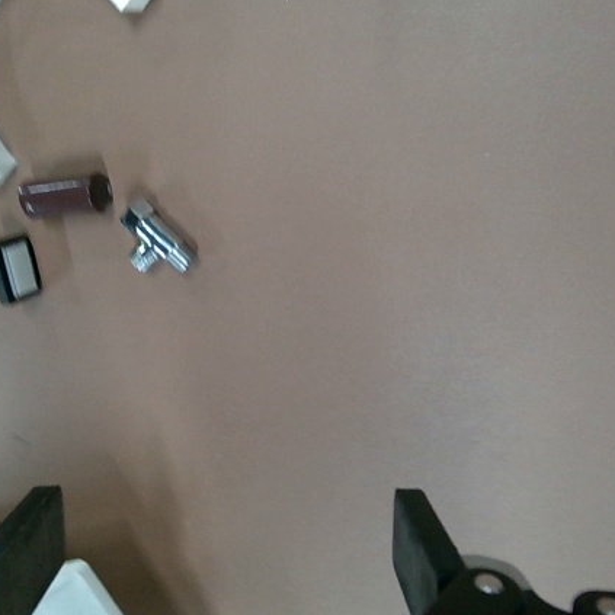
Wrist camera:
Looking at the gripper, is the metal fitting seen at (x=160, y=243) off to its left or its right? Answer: left
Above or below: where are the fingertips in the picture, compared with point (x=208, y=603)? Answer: above
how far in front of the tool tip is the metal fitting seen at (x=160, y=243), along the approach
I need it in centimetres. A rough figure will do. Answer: 24
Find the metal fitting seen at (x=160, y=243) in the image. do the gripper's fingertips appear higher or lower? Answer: lower
